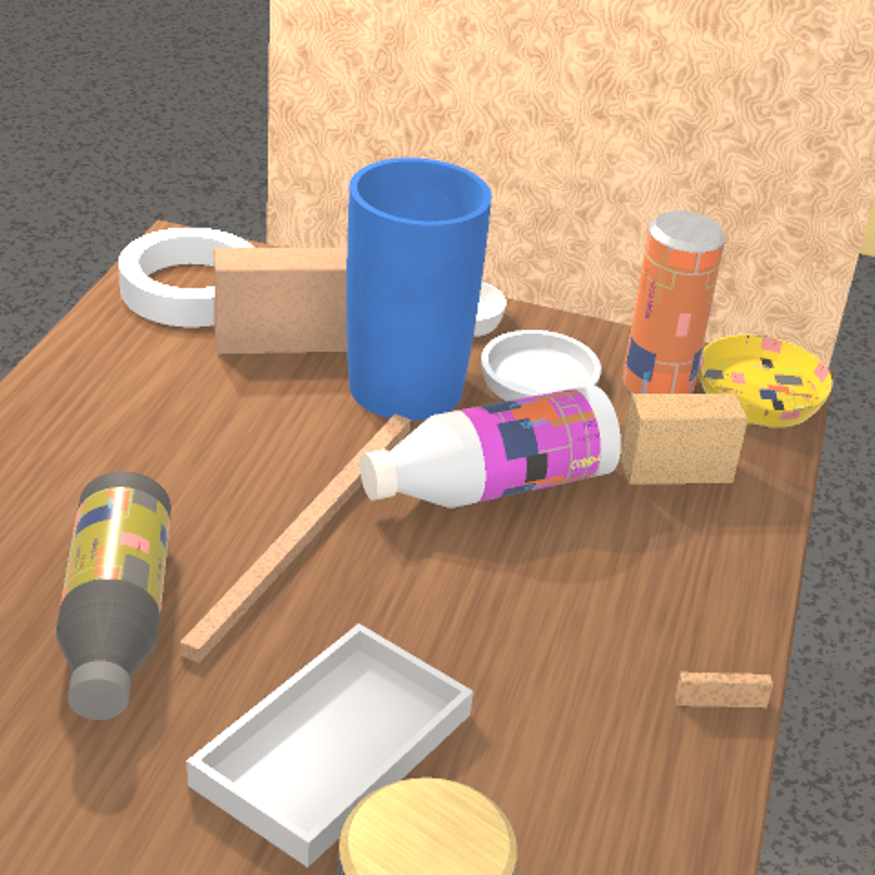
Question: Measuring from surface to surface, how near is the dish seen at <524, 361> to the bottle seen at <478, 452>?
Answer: 3.4 centimeters

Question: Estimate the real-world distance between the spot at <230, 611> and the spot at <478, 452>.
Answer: 18.3 centimeters

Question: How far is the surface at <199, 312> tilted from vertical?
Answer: 0°

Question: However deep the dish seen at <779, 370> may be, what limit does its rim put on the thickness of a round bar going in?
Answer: 9.7 centimeters

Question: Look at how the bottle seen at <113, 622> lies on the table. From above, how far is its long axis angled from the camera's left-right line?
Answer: 86°

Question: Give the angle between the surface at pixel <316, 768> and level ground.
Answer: 0°

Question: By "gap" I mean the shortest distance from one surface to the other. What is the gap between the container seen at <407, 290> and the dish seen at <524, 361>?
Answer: 1.4 centimeters

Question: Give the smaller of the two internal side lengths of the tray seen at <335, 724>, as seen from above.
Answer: 7.2 centimeters

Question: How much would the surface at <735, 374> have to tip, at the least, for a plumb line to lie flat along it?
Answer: 90°

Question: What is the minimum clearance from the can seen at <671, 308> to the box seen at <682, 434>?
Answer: 5.9 centimeters

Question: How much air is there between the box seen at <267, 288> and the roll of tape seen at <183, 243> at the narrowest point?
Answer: 0.8 centimeters

